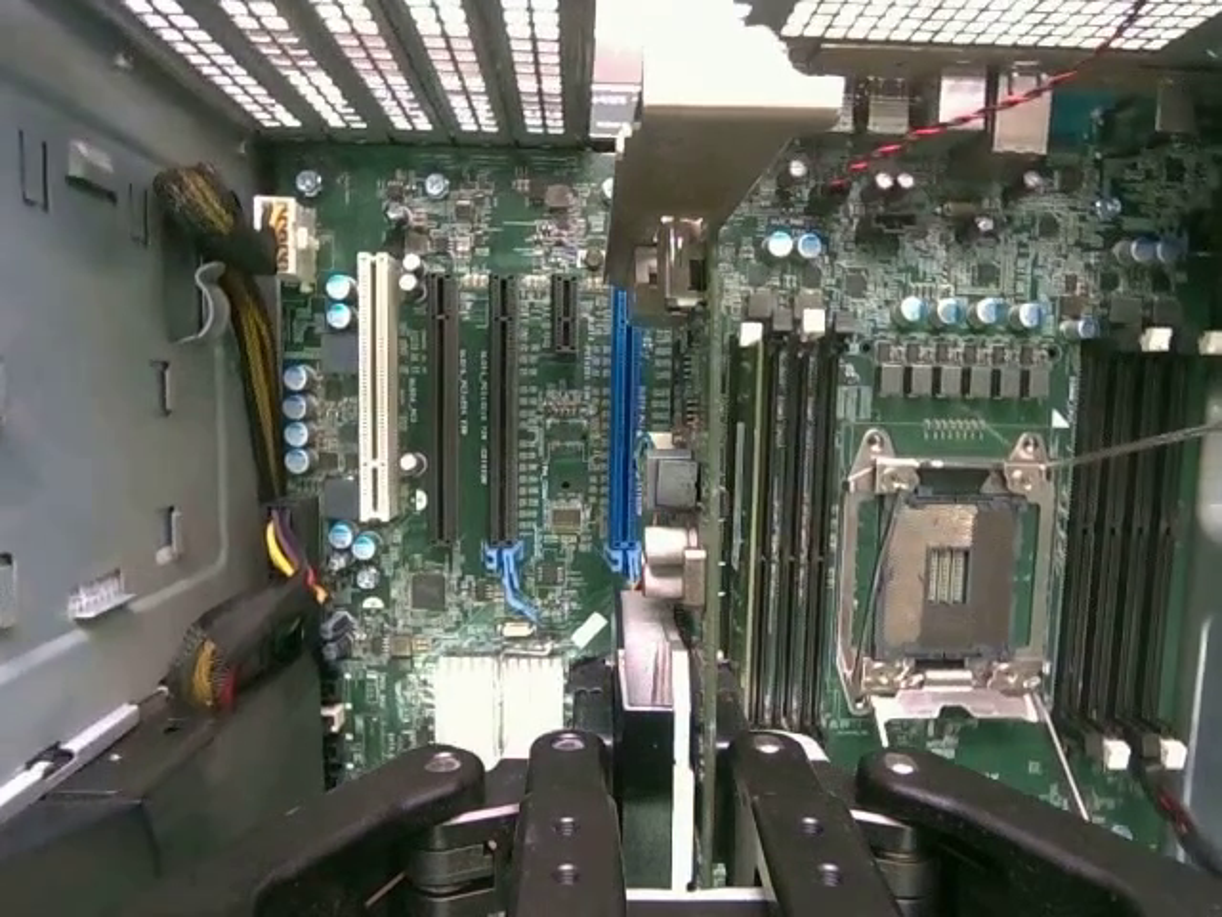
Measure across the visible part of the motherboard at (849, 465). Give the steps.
Actual size: about 31.7 cm
Endpoints: (287, 420), (1189, 493)
Apparent size = sqrt((1189 - 287)^2 + (493 - 420)^2) = 905 px
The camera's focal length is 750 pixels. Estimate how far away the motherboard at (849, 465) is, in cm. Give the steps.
Distance from the camera = focal length * actual size / apparent size = 750 * 31.7 / 905 = 26.3 cm
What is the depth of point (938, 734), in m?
0.27
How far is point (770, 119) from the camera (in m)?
0.09
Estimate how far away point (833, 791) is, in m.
0.10
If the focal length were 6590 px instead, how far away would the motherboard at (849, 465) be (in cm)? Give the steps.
Distance from the camera = focal length * actual size / apparent size = 6590 * 31.7 / 905 = 230.8 cm
